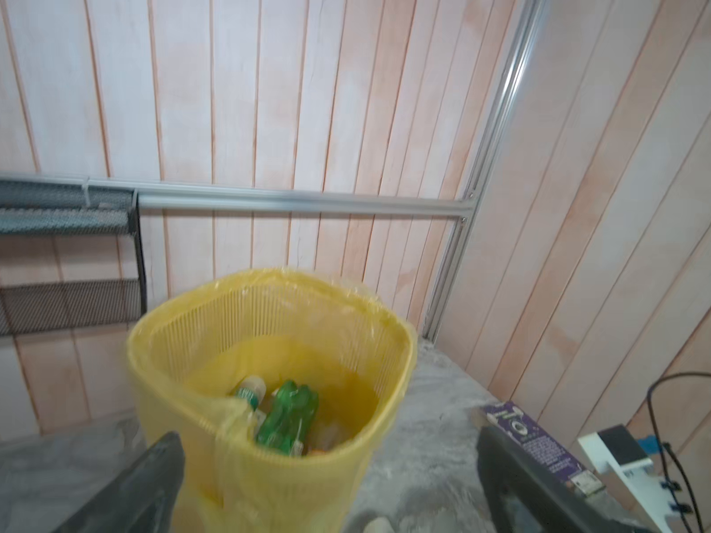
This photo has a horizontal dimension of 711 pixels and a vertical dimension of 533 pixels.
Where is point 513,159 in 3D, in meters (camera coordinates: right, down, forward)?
(0.369, -0.235, 0.750)

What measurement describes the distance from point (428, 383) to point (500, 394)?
21.9 centimetres

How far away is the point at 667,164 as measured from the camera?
0.559m

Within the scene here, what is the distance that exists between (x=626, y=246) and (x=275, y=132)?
672 millimetres

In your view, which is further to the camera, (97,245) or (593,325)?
(593,325)

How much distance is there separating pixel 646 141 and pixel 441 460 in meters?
0.643

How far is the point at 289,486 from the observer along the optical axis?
0.617 ft

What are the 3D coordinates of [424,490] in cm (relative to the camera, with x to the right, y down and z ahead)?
(11.3, 34.9, 49.9)

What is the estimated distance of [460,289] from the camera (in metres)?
0.881

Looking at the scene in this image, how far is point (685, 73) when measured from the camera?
21.25 inches

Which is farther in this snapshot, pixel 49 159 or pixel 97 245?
pixel 97 245

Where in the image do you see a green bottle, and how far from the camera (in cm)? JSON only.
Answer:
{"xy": [288, 415], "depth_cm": 41.9}

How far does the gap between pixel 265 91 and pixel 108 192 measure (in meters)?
0.272

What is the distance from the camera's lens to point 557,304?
0.697m

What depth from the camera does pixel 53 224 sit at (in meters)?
0.275

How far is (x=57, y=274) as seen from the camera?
0.399 meters

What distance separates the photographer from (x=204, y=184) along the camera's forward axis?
1.554ft

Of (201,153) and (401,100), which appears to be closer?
(201,153)
